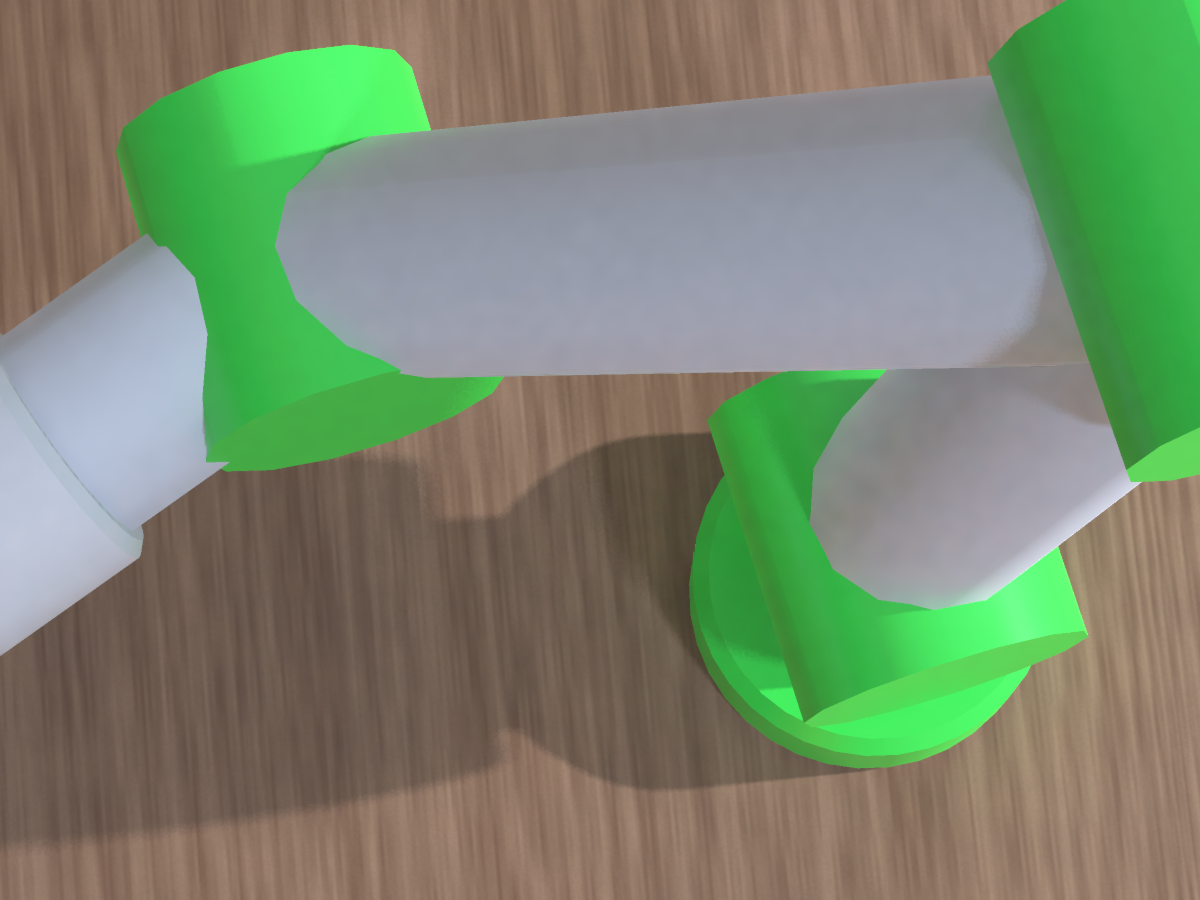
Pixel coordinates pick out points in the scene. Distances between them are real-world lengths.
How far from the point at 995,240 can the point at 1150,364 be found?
0.05 meters

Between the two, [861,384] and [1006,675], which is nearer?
[861,384]

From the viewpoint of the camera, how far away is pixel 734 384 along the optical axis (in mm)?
990

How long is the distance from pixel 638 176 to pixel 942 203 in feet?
0.28

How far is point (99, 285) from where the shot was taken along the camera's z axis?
831 millimetres

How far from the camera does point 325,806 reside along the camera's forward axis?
0.96 m

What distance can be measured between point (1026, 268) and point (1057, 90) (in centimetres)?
3.6

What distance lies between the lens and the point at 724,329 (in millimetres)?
716

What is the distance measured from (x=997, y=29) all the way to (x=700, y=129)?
308mm

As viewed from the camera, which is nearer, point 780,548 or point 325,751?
point 780,548

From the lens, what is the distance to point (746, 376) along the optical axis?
0.99 m

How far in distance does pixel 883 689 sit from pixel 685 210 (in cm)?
18.1

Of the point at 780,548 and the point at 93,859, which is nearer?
the point at 780,548

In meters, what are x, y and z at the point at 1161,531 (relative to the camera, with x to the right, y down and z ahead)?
(0.153, 0.022, 0.982)

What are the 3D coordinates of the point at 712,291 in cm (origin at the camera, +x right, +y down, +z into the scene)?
(2.2, -3.1, 71.1)

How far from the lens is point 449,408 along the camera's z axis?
33.78 inches

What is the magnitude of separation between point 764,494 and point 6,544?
0.18 metres

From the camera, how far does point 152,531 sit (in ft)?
3.21

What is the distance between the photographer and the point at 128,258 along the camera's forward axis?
833 mm

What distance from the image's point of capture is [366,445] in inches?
34.23

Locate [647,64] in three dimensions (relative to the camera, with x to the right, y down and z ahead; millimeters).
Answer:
(13, -108, 1008)
